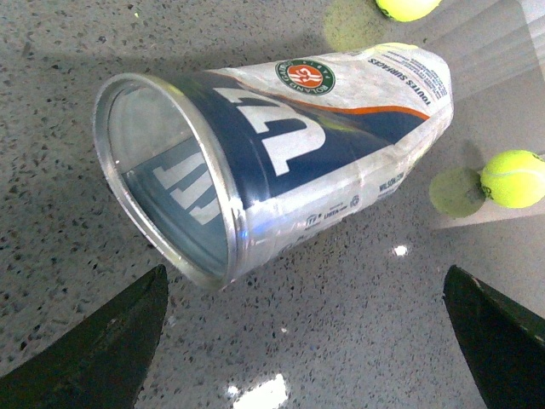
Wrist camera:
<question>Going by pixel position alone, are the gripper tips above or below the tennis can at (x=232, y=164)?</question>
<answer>In the photo, the gripper tips are below the tennis can at (x=232, y=164).</answer>
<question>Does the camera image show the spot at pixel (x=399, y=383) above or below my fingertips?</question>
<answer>In the camera image, the spot at pixel (x=399, y=383) is below the fingertips.</answer>
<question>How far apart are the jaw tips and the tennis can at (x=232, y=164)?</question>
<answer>The tennis can is 4.1 centimeters away.</answer>
